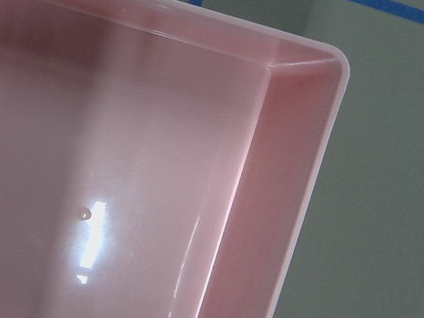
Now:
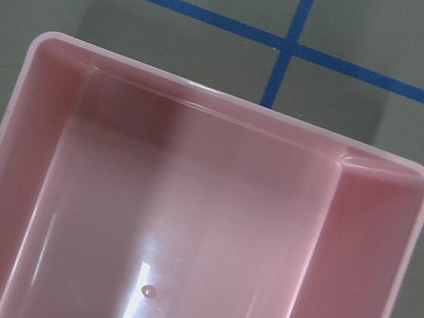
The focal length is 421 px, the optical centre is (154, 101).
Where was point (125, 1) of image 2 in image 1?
out of view
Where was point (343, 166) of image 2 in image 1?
[271, 69]
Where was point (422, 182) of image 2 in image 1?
[338, 64]
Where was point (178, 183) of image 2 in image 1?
[108, 103]
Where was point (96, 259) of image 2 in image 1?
[30, 188]
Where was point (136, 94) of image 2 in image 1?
[54, 13]
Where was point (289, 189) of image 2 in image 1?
[221, 98]
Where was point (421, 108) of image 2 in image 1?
[348, 5]
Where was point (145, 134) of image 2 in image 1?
[67, 54]
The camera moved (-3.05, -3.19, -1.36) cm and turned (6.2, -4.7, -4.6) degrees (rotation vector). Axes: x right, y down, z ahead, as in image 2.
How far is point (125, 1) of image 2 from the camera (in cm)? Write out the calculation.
Match in image 1: out of view, so can't triangulate
Depth: about 35.1 cm
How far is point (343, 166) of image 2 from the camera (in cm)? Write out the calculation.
Match in image 1: (271, 69)
Lens distortion: small
Corrected for the turn = (271, 69) rotated by (-6.2, 4.7, 4.6) degrees = (309, 125)
Shift in y = 125 - 166 = -41 px
Pixels from centre = 125 - 101 = 24 px
Depth = (focal length * move down - pixels from centre * move ahead) / shift = (421 * (-3.19) - 24 * (-1.36)) / (-41) = (-1342.99 - (-32.64)) / (-41) = -1310.35 / (-41) = 32.0 cm
